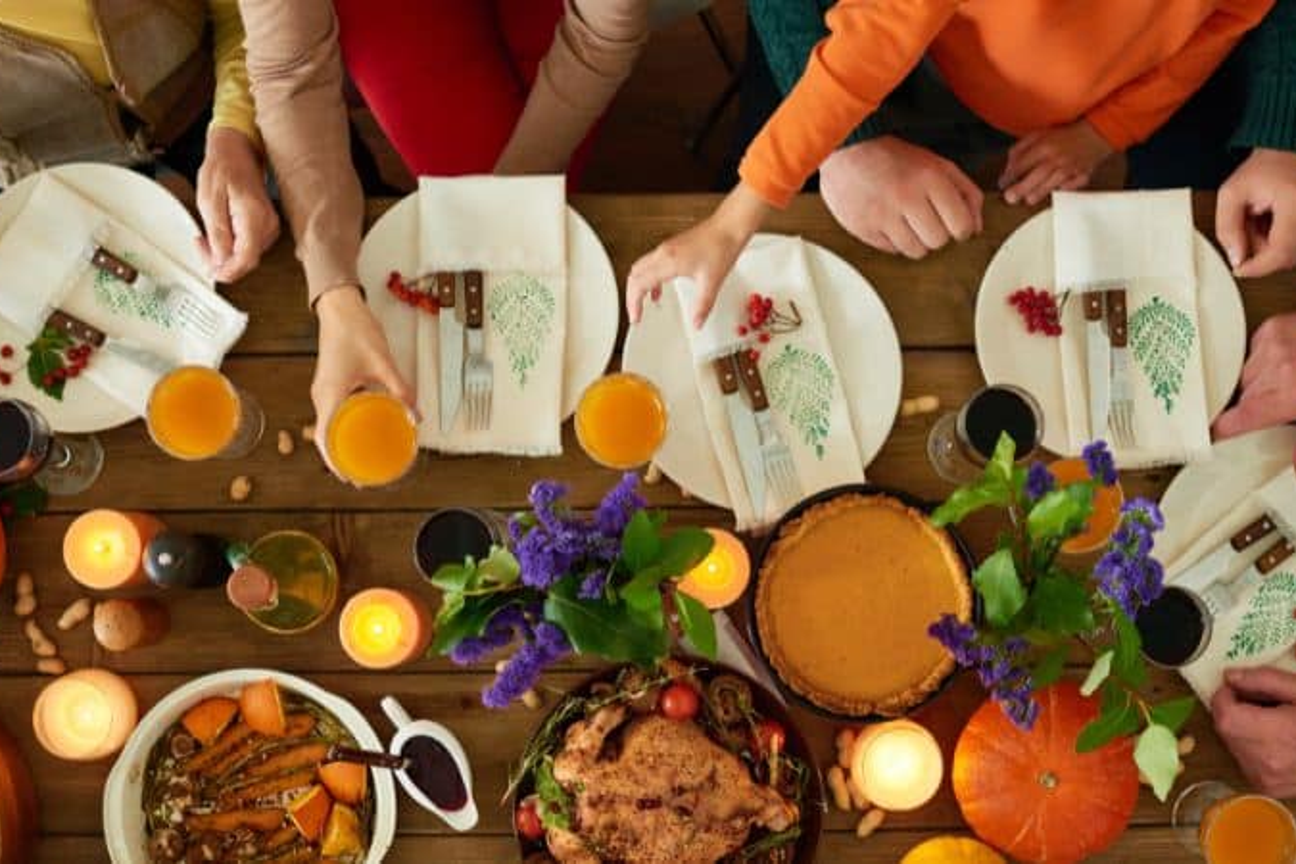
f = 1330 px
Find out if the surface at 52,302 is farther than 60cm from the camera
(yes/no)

Yes

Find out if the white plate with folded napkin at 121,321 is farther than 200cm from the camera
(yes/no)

No

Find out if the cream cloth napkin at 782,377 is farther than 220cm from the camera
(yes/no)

No

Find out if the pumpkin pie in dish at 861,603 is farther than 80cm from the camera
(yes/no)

Yes

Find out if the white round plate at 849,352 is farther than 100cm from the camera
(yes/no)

Yes

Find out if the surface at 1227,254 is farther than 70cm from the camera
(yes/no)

Yes

